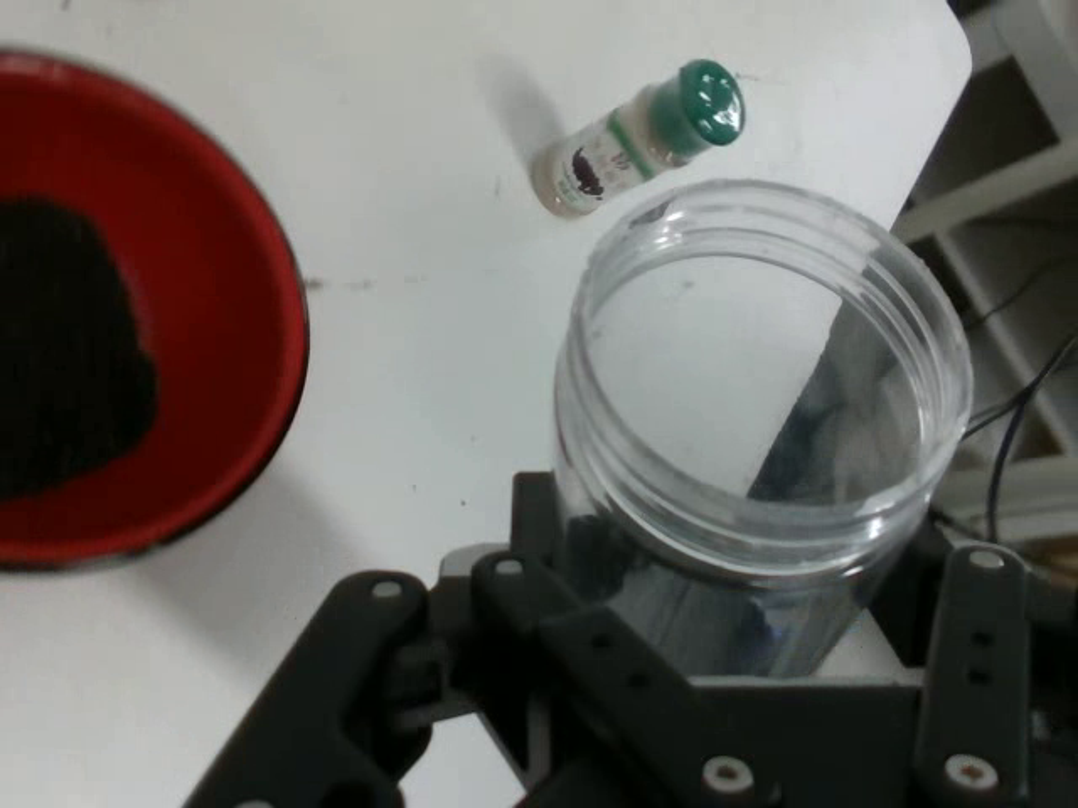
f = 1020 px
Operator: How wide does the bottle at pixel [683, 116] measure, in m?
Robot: 0.032 metres
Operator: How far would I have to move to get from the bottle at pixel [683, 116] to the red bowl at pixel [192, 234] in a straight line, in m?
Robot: 0.197 metres
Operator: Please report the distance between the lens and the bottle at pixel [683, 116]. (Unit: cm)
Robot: 41.5 centimetres
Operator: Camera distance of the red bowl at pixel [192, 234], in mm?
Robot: 345 millimetres
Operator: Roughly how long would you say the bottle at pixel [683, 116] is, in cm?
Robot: 10.6 centimetres
